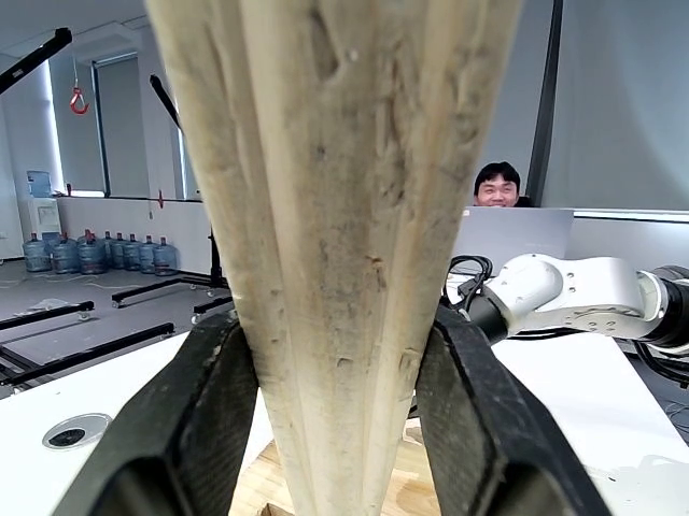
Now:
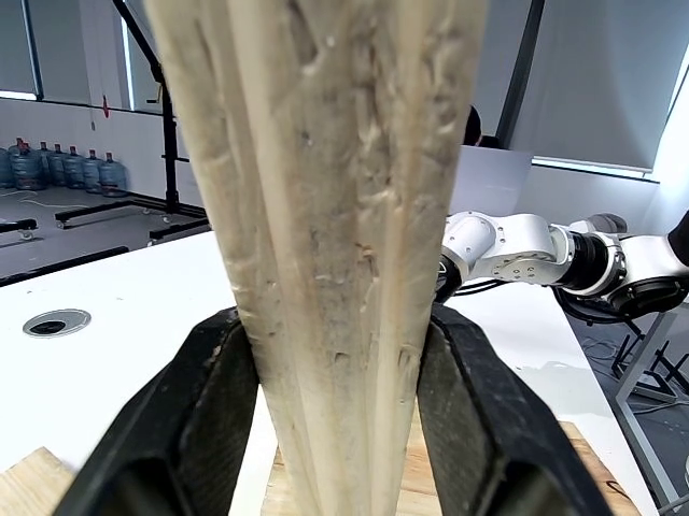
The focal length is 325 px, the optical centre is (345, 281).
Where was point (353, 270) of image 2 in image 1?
moved
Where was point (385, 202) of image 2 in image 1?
moved
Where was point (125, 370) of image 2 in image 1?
hidden
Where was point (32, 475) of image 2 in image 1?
out of view
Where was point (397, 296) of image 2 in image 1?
moved
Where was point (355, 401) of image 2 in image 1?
moved
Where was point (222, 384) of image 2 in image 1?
on the gripper
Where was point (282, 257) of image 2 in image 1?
moved
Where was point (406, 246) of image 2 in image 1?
moved
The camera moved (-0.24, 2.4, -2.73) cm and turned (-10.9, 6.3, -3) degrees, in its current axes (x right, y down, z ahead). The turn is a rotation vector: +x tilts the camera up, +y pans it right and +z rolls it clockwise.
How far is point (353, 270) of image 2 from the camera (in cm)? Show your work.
In image 1: it moved, so can't triangulate
Depth ≈ 6.2 cm
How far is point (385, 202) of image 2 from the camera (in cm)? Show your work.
In image 1: it moved, so can't triangulate
Depth ≈ 5.6 cm
